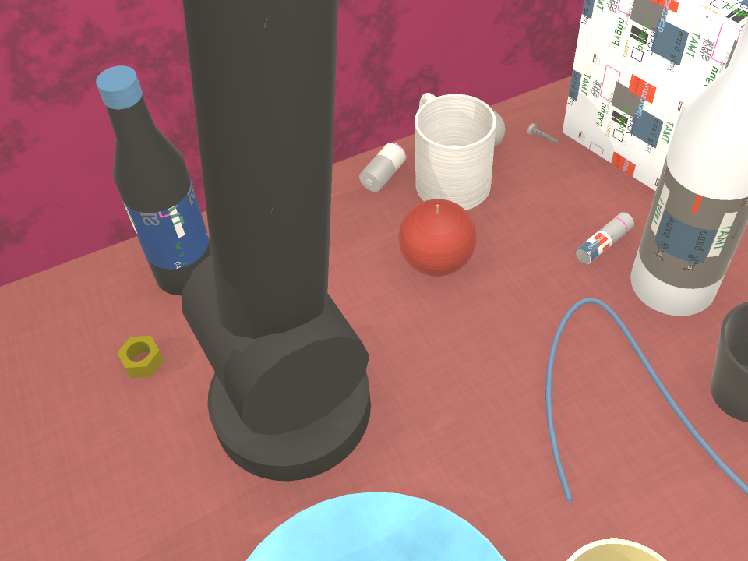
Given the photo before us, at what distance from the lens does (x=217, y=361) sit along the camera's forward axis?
0.590 meters

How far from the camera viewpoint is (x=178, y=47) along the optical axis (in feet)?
2.943

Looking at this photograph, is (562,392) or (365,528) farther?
(562,392)

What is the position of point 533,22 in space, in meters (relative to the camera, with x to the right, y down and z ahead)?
(0.208, -0.336, 1.101)

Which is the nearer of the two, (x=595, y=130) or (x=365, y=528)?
(x=365, y=528)

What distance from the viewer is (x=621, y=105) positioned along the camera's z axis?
0.814 metres

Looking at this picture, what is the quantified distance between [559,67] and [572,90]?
351 millimetres

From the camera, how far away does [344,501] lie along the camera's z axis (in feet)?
2.086

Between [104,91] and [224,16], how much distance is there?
0.269 meters

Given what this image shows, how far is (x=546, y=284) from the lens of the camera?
2.561 feet

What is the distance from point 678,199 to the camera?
65.6 cm

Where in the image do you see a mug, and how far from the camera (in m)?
[454, 164], 0.791 m

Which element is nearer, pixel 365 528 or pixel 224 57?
pixel 224 57

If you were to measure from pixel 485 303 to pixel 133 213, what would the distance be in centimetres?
31.9

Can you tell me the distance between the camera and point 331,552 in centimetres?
62.8

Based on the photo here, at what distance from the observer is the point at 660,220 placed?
68.9 centimetres

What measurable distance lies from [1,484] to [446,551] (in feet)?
1.192

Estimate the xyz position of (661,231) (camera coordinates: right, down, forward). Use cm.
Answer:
(23.6, -4.0, 69.3)
